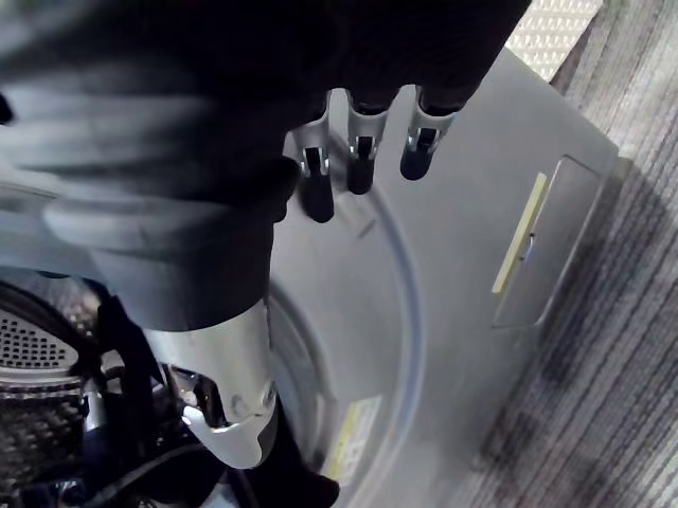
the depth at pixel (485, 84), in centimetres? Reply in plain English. The camera is separated from pixel (485, 84) by 18.8 centimetres.
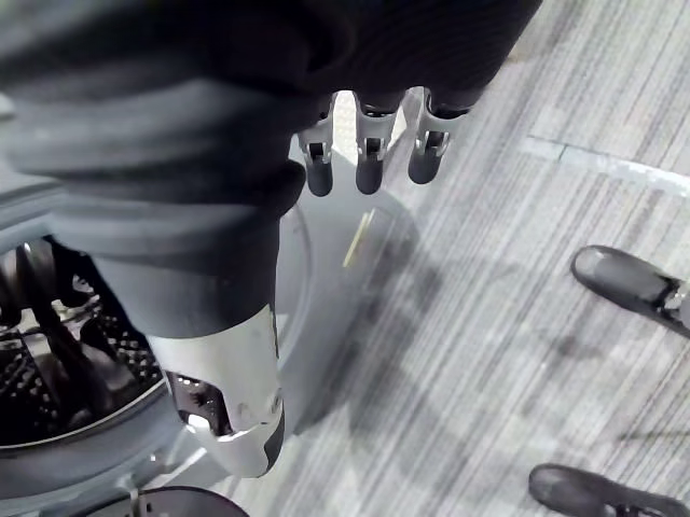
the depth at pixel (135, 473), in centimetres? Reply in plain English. The camera is separated from pixel (135, 473) by 37.6 centimetres.
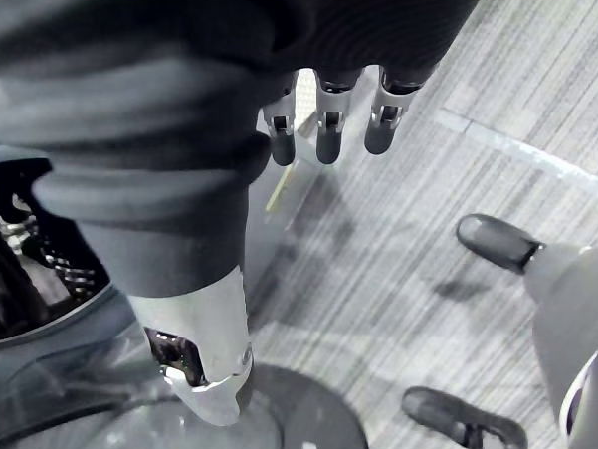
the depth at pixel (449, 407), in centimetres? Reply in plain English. The camera is separated from pixel (449, 407) by 52.9 centimetres.
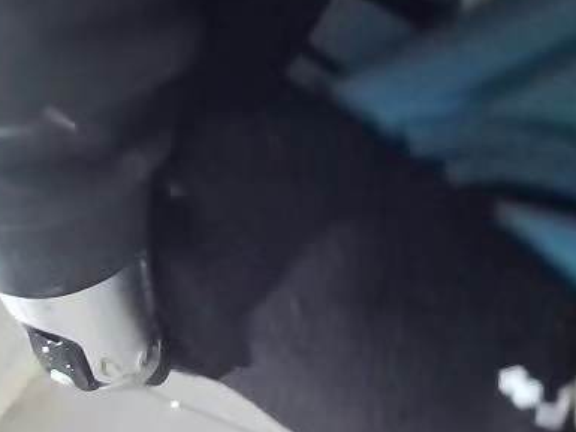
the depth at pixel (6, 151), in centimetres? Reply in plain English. The camera is separated from pixel (6, 151) by 12.5 centimetres.
